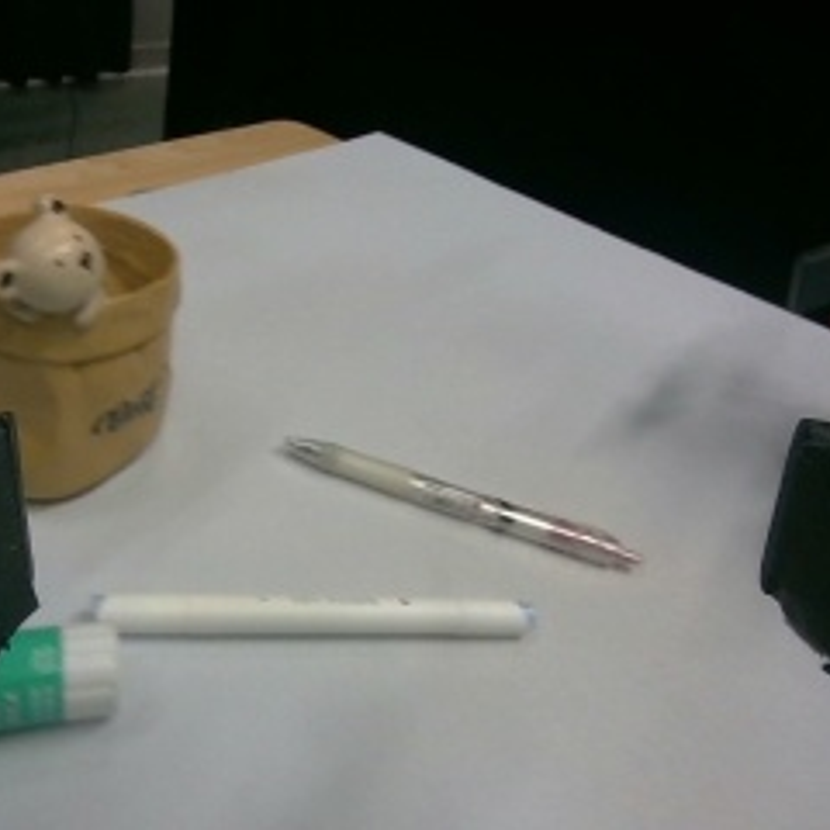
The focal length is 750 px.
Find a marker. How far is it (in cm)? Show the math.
Pixel: (153, 613)
Edge pixels: (88, 614), (534, 618)
Size in pixels = √((534 − 88)² + (618 − 614)²) = 446 px
Real size ≈ 14.7 cm
Depth = focal length × real size / size in pixels = 750 × 14.7 / 446 = 24.7 cm
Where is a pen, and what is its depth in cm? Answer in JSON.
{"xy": [575, 541], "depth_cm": 29.9}
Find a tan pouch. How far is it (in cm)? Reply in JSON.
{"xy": [77, 382], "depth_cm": 23.7}
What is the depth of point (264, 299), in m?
0.41
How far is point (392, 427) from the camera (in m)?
0.34
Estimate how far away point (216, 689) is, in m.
0.22
